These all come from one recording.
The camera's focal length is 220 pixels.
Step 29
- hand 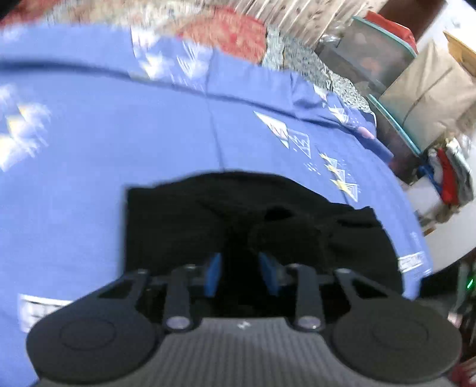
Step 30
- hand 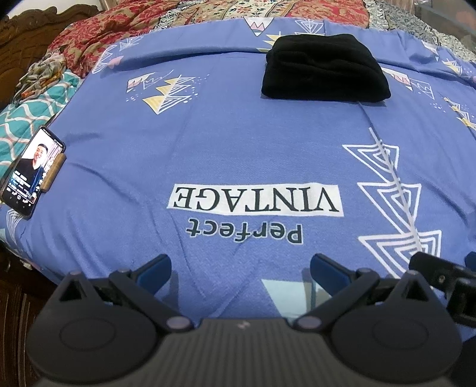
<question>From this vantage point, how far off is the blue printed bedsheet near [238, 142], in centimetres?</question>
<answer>26 centimetres</answer>
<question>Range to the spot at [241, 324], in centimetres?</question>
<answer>6 centimetres</answer>
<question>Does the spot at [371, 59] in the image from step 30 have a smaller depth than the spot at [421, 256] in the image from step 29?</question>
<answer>yes</answer>
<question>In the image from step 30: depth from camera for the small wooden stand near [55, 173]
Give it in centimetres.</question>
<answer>28 centimetres</answer>
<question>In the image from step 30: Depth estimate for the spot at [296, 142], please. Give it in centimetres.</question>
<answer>25 centimetres</answer>
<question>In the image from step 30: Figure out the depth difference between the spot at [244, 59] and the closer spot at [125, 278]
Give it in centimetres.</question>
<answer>33 centimetres</answer>
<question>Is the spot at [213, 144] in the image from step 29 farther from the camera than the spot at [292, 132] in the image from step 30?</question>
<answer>yes</answer>
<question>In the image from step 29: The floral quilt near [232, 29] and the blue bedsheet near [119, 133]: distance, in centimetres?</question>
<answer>51 centimetres</answer>
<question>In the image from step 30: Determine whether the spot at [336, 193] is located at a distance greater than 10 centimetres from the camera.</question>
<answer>yes</answer>
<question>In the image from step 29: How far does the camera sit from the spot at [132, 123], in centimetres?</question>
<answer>28 centimetres</answer>
